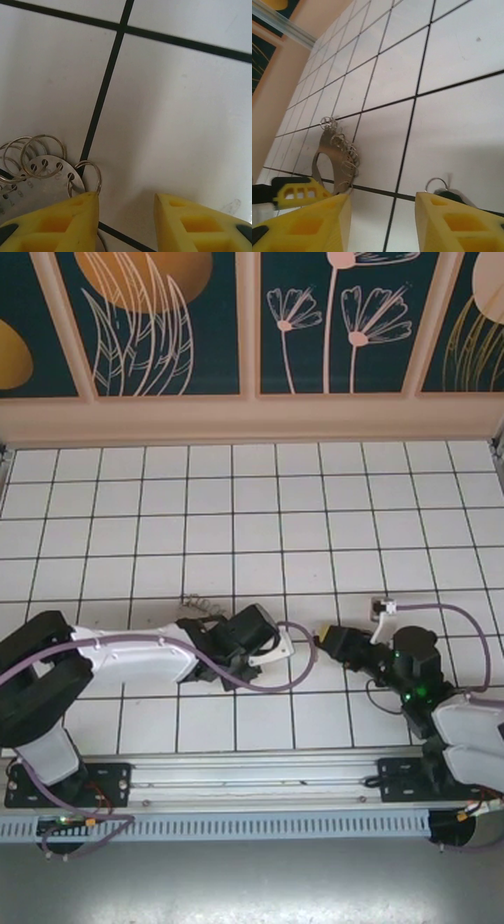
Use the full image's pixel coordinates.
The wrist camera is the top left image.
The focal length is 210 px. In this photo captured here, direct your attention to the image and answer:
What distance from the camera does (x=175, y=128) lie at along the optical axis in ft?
0.312

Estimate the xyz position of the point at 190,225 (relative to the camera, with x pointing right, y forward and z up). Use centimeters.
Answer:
(2.3, 7.4, -3.5)

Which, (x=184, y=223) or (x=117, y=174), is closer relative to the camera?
(x=184, y=223)

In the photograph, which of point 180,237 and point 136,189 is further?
point 136,189

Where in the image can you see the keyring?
[46, 176]

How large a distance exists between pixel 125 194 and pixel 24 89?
0.082 metres

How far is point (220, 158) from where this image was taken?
0.090m

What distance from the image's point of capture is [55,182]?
0.379 ft

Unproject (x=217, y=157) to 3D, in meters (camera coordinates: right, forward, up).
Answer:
(0.040, 0.091, -0.014)

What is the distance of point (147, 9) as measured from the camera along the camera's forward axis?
9.4 centimetres

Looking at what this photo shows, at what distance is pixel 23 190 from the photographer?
0.123m

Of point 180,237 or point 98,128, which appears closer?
point 180,237

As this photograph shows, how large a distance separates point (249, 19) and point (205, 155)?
0.191 feet

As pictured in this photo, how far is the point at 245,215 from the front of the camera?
89 millimetres

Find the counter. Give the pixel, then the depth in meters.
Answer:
(192,105), 0.092 meters

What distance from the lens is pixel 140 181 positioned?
0.335ft

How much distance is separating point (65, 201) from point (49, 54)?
3.05 inches

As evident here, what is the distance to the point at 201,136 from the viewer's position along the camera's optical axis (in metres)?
0.092

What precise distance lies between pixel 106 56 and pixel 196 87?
0.149 feet
